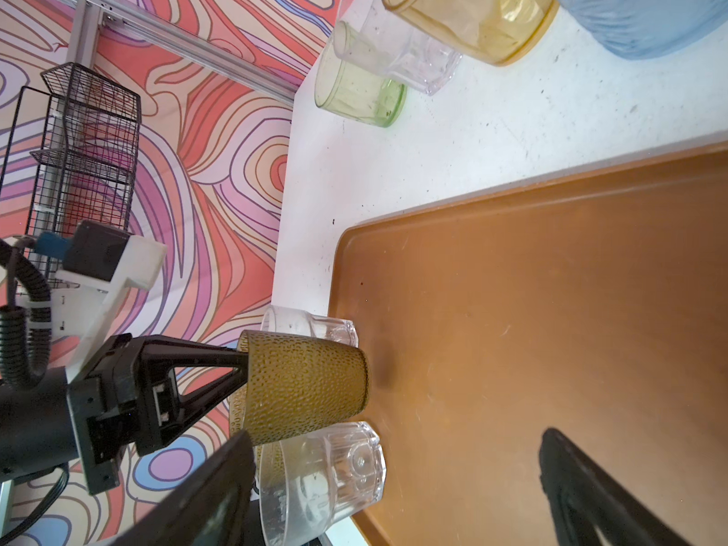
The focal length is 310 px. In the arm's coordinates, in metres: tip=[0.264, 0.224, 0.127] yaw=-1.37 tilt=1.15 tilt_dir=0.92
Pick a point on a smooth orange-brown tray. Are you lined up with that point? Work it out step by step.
Smooth orange-brown tray: at (623, 305)
Where the gripper would land if lowered straight down: (567, 415)
Error right in the picture ≈ 0.033 m
Error up in the picture ≈ 0.047 m
Picture right, in the arm's axes = (cos(yaw), sin(yaw)) = (cos(-1.37), sin(-1.37)) = (0.199, -0.980)
Picture up, in the arm's axes = (-sin(yaw), cos(yaw)) = (0.980, 0.199)
Move = error right · picture right + error up · picture up = 0.033 · (0.199, -0.980) + 0.047 · (0.980, 0.199) = (0.053, -0.023) m
New position = tip + move = (0.264, 0.224) + (0.053, -0.023) = (0.317, 0.201) m
Length of the move = √(0.053² + (-0.023)²) = 0.058 m
Lined up (within 0.02 m)? 0.058 ≥ 0.02, so no
